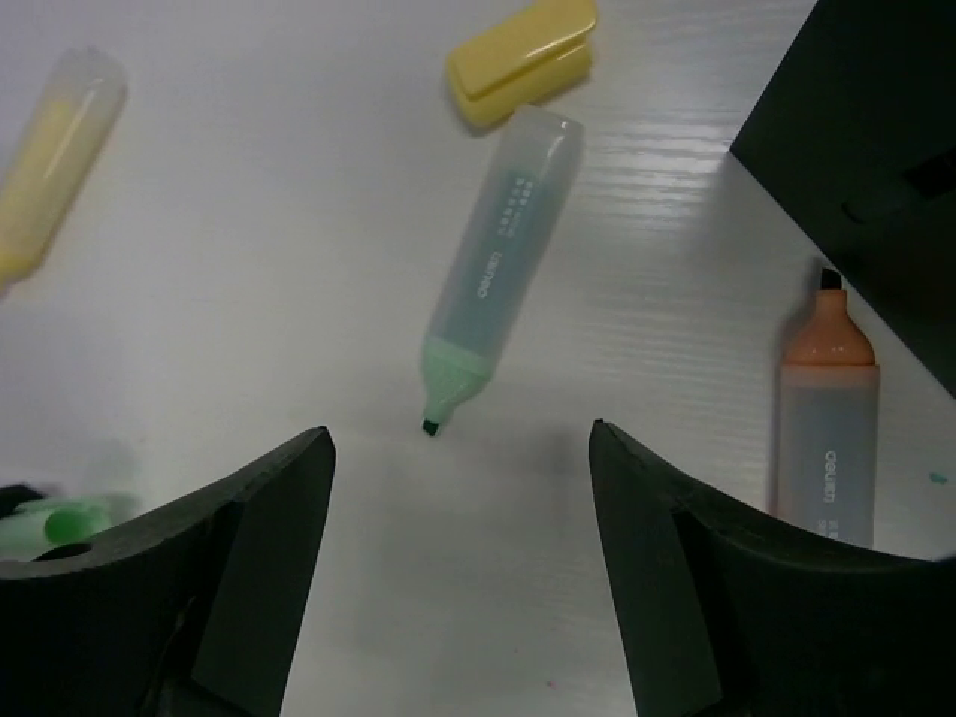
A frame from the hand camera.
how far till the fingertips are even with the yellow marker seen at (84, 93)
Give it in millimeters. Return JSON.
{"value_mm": 127}
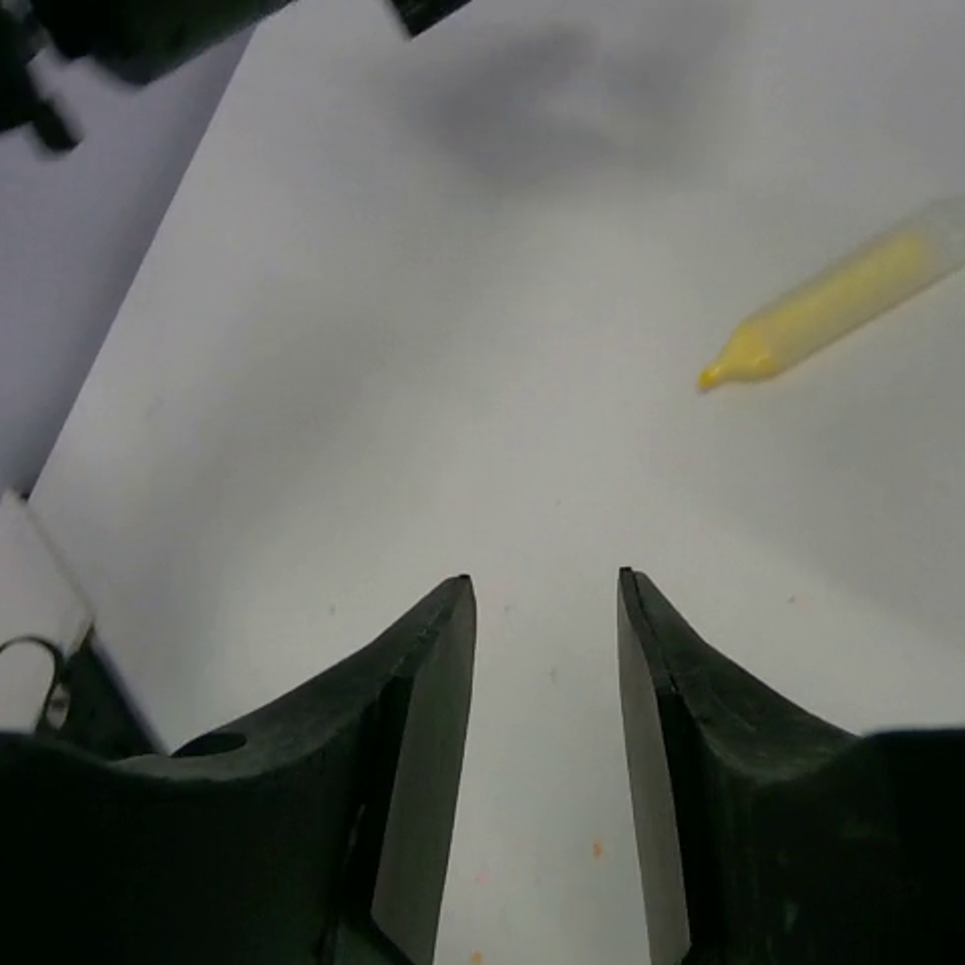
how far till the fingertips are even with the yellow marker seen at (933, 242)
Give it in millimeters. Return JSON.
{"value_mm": 143}
